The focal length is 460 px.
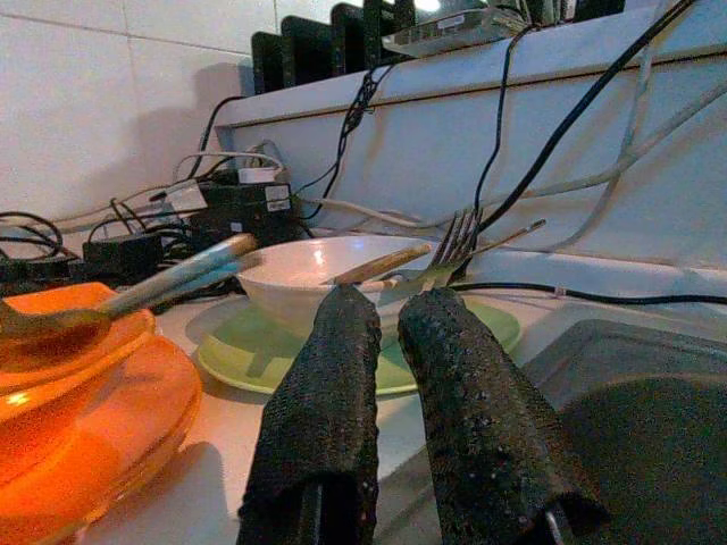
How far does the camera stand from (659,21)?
313 mm

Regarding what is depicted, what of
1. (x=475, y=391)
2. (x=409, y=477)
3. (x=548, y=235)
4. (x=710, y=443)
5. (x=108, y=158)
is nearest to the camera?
(x=475, y=391)

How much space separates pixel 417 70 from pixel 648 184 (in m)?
0.251

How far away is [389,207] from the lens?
554 mm

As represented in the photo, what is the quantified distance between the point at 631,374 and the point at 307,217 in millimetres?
459

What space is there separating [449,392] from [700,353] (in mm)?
315

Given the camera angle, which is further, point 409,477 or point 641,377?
point 641,377

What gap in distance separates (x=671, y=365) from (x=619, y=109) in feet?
0.655

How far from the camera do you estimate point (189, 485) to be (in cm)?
20.6

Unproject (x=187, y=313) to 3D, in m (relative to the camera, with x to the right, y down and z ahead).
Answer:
(-0.170, 0.045, 0.447)

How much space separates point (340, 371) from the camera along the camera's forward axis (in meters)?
0.070

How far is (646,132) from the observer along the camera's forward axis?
0.349 meters

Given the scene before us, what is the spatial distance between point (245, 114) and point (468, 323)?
0.709 meters

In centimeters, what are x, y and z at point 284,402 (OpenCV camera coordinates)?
(-1.1, 2.0, 6.7)

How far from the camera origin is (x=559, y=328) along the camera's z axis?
0.355m

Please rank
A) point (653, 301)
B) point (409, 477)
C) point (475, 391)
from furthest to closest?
point (653, 301)
point (409, 477)
point (475, 391)

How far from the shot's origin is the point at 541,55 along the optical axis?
39.4 cm

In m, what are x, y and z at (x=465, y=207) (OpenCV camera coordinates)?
(0.107, -0.063, 0.475)

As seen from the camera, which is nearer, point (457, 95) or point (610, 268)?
point (610, 268)

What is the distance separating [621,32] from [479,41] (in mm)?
119

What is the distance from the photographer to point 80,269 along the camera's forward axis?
0.472 metres

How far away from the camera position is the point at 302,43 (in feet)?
2.209
